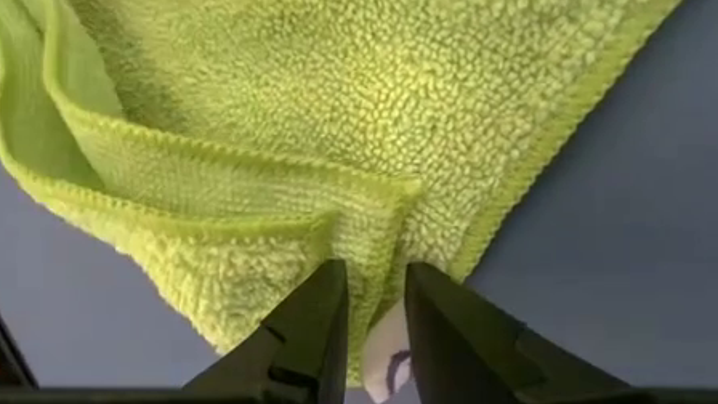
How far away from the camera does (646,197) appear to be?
9.7 cm

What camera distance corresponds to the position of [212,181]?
123 mm

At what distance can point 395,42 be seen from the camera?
0.359 feet

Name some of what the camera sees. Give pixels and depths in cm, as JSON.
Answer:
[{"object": "white tag", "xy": [382, 369], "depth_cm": 12.0}]

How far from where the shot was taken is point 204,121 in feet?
0.449

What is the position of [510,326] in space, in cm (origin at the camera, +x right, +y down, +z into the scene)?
(2.2, 1.8, 7.6)

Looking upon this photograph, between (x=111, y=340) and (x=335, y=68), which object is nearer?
(x=335, y=68)

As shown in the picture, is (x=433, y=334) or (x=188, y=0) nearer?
(x=433, y=334)

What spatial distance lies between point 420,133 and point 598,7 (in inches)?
1.52

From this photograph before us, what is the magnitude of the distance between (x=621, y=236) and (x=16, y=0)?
0.163 meters

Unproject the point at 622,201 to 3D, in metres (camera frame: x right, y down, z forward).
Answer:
(0.049, 0.000, 0.099)

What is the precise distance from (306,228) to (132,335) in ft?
0.403

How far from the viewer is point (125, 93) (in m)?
0.148

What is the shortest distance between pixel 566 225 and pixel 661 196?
1.7 cm

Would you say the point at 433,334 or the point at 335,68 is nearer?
the point at 433,334

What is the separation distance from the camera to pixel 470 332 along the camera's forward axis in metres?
0.074

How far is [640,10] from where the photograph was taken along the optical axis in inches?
3.43

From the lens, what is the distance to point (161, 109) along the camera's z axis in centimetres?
14.3
